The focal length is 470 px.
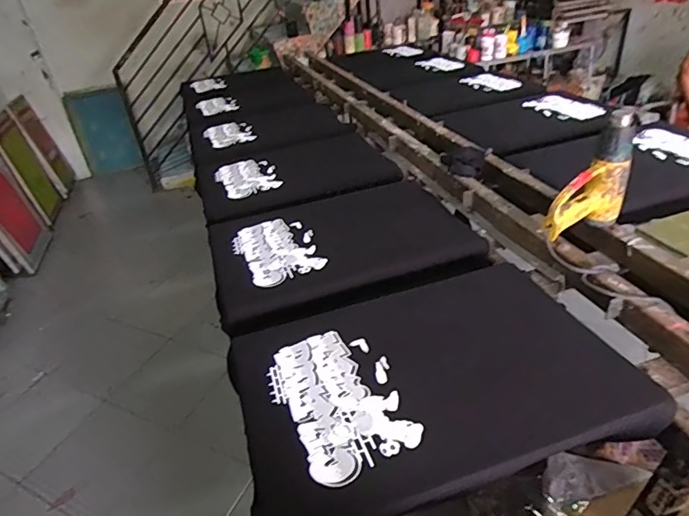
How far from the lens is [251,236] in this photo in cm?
127.5

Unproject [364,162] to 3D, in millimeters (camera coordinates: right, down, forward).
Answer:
(74, -355, 1744)

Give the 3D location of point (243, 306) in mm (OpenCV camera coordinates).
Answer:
(-224, 107, 1034)

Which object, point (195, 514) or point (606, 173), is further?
point (195, 514)

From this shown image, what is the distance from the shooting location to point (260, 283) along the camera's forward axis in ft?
3.53

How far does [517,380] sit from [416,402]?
0.520 feet

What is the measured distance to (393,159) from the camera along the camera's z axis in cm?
175.5

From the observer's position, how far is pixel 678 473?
2.446 feet

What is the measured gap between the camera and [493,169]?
54.65 inches

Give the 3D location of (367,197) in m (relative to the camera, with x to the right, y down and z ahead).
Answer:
(0.064, -0.172, 1.338)

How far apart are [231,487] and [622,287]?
57.03 inches

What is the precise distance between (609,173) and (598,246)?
173mm

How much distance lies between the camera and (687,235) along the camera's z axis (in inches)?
42.93

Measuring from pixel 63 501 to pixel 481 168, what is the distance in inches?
80.81

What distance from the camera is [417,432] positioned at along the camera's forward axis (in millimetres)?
700

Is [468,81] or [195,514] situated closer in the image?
[195,514]

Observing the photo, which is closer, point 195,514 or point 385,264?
point 385,264

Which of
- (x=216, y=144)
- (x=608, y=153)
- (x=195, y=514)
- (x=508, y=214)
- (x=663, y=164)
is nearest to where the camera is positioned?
(x=608, y=153)

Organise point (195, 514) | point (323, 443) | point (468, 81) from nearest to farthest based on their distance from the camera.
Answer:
point (323, 443), point (195, 514), point (468, 81)

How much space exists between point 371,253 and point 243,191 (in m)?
0.64

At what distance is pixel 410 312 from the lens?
871 millimetres

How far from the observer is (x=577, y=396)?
2.241 feet

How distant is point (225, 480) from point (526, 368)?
1.37m
